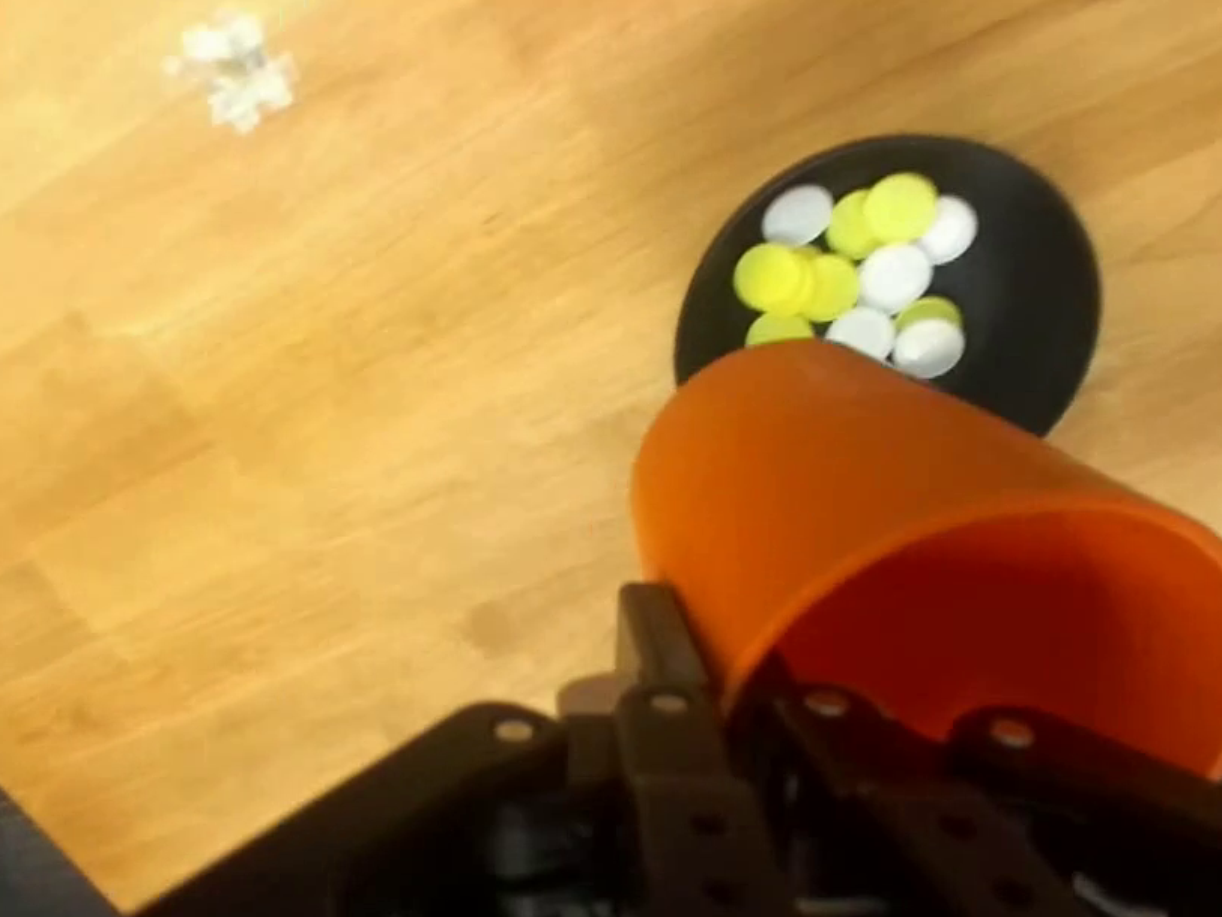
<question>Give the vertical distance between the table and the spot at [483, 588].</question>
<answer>about 0.000 m</answer>
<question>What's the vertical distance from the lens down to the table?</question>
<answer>about 0.517 m</answer>
